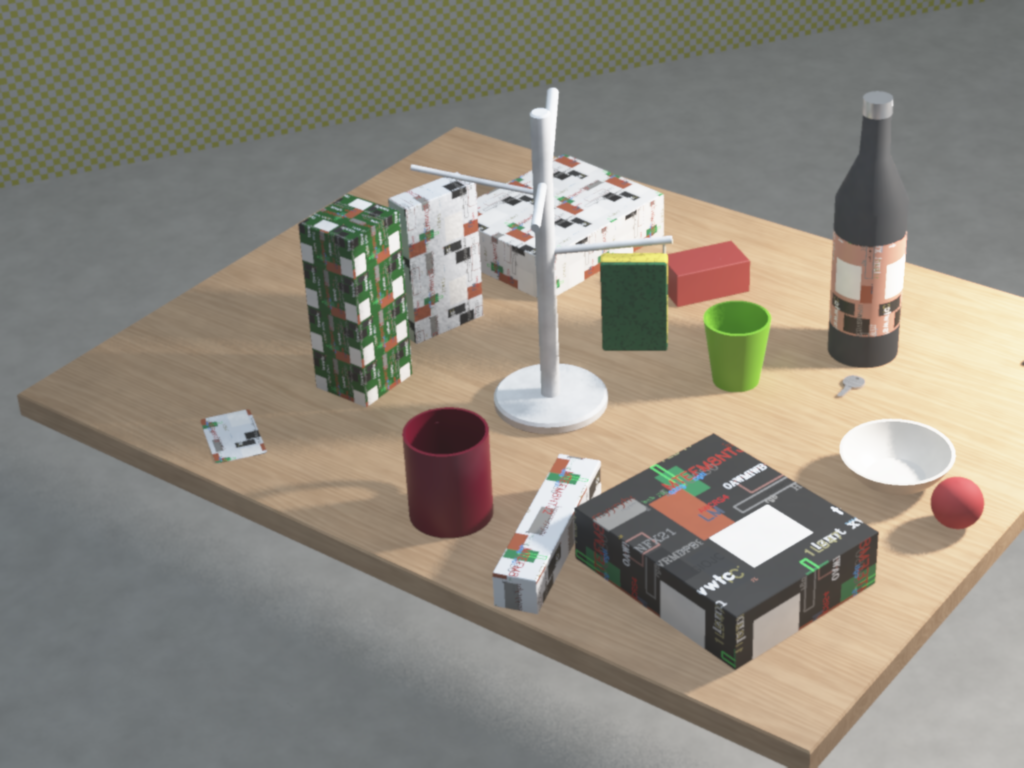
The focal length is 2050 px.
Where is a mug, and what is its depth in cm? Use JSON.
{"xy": [448, 472], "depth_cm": 194.0}
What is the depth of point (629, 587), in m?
1.892
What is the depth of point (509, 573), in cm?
187.1
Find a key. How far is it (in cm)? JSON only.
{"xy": [851, 384], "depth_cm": 217.3}
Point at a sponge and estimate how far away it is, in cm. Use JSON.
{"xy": [634, 301], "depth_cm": 206.8}
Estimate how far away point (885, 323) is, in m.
2.177
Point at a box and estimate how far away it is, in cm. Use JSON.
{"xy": [440, 256], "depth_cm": 224.8}
